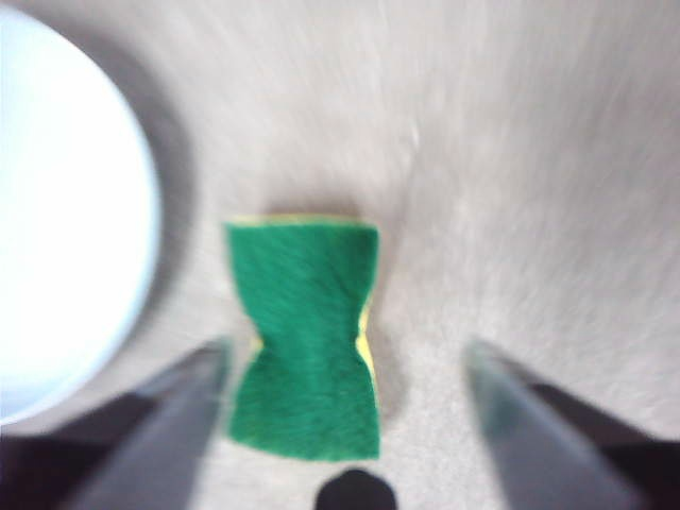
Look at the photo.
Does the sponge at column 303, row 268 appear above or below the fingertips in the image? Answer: above
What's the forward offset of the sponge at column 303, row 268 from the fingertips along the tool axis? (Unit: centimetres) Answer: ~6.5 cm
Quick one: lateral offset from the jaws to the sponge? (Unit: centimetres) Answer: left: 1.8 cm
